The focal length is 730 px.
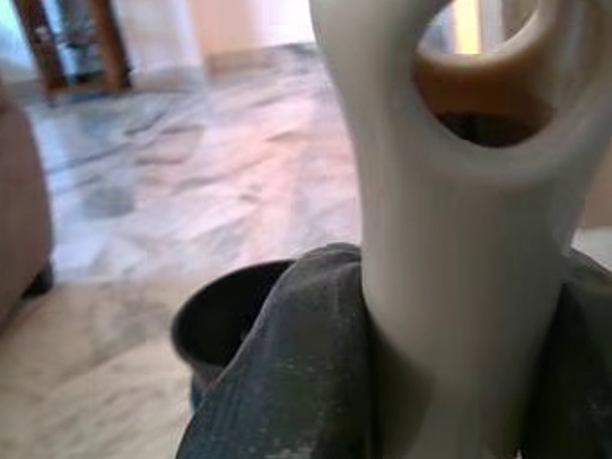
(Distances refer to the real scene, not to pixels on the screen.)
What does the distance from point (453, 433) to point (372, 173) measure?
3.3cm

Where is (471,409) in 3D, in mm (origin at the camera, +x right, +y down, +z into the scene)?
(18, 19, 77)

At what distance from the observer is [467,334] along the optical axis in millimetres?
70

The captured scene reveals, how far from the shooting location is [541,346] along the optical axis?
0.07 m

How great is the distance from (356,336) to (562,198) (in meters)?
0.02

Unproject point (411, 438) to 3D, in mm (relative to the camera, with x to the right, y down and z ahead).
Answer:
(12, 24, 83)

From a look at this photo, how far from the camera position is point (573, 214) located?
66mm

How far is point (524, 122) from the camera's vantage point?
0.07 m

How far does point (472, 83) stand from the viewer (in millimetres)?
71

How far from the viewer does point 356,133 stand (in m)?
0.07

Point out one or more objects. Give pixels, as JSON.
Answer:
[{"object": "side table", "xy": [51, 2]}]

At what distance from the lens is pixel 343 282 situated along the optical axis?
77mm

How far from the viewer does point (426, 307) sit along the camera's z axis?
6.9 cm

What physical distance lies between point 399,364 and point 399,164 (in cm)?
2.4
